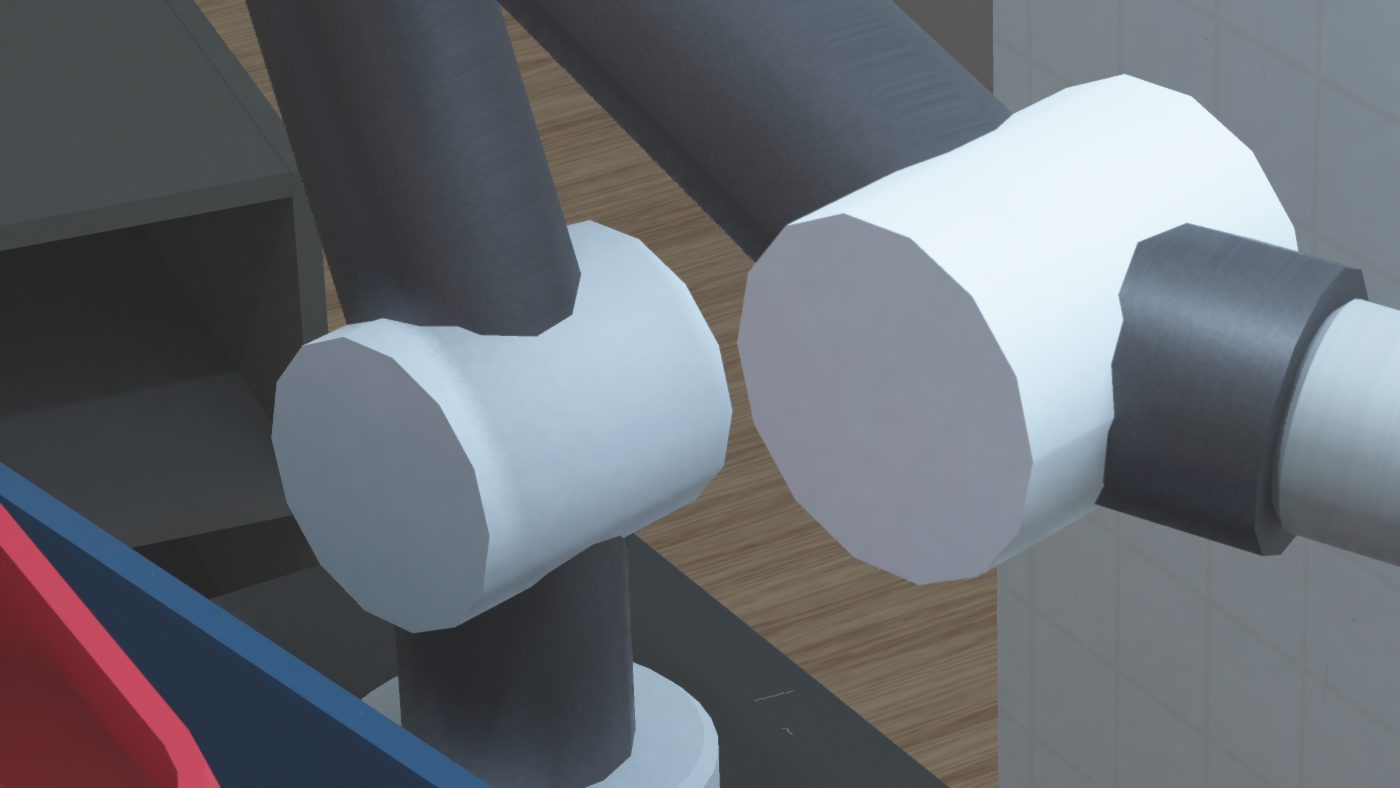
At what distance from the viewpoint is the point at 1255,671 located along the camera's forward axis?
177.0 centimetres

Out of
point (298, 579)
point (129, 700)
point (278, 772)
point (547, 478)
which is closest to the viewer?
point (129, 700)

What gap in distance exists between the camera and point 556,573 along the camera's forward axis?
59.24 inches

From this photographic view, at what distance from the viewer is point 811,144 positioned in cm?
123.1

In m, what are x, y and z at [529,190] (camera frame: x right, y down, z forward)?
(-0.047, -0.056, 1.483)

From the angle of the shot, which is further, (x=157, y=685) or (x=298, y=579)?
(x=298, y=579)

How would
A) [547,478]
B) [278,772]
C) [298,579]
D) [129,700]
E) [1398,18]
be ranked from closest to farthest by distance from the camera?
[129,700], [278,772], [547,478], [1398,18], [298,579]

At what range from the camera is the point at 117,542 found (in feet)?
4.59

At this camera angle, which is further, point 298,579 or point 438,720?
point 298,579

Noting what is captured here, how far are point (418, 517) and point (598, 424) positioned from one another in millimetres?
56

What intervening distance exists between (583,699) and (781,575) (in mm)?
1780

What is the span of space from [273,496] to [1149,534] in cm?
51.6

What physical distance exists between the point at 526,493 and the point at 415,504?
0.03m

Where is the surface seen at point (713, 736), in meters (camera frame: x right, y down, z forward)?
(0.004, 0.100, 1.569)

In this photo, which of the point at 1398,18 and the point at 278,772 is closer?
the point at 278,772

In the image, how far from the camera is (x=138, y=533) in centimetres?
219.1

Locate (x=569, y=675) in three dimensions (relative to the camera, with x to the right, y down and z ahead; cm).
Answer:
(-3.7, 7.9, 152.2)

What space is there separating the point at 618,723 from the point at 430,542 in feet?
0.32

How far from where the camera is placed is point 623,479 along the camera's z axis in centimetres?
149.5

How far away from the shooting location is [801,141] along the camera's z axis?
4.045 ft

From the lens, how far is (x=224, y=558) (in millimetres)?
2403

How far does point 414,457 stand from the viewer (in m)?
1.47

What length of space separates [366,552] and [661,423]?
0.294ft
